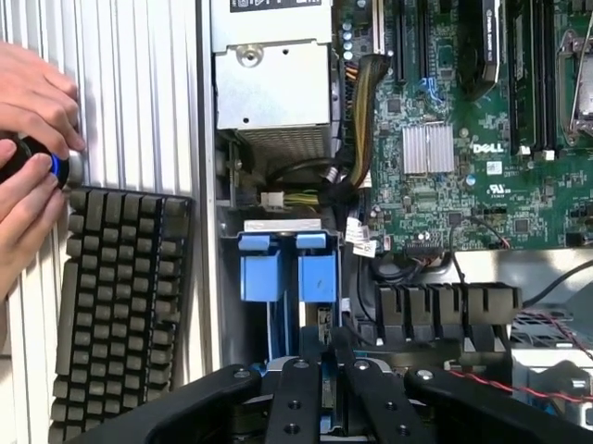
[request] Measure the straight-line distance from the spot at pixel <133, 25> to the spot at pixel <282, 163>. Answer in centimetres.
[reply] 24.9 centimetres
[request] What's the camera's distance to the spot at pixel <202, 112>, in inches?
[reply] 7.9 inches
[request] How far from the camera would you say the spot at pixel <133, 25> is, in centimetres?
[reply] 38.6 centimetres
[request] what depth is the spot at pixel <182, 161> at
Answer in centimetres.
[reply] 38.4 centimetres
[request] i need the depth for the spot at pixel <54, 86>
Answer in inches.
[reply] 14.6 inches
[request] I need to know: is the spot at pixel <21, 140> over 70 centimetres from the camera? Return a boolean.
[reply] false
